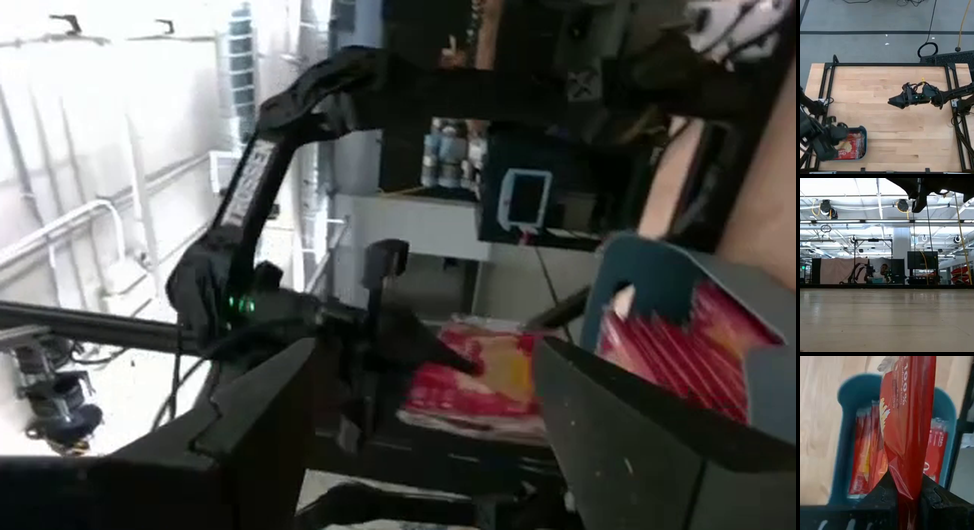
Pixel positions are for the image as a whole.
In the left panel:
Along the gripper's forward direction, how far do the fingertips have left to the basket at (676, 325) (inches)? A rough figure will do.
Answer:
12 in.
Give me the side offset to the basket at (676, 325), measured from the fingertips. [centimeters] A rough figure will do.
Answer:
26 cm to the right.
